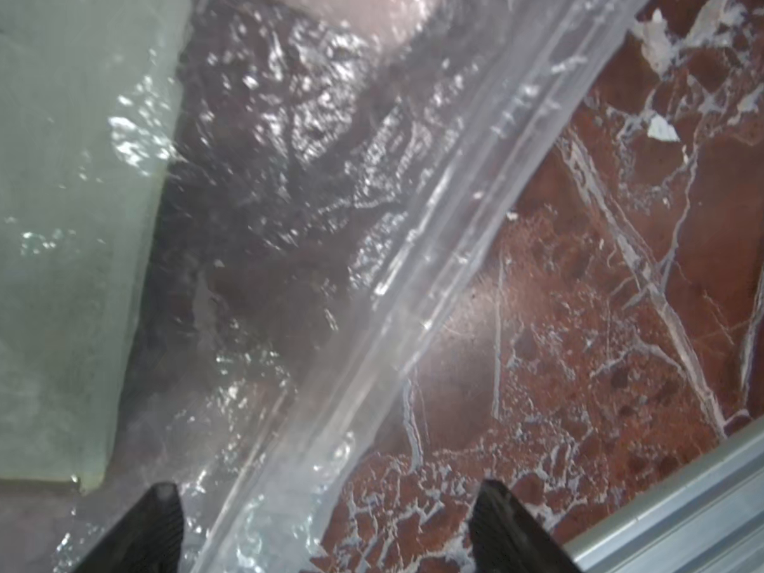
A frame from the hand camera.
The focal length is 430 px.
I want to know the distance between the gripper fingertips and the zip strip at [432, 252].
Approximately 10.1 cm.
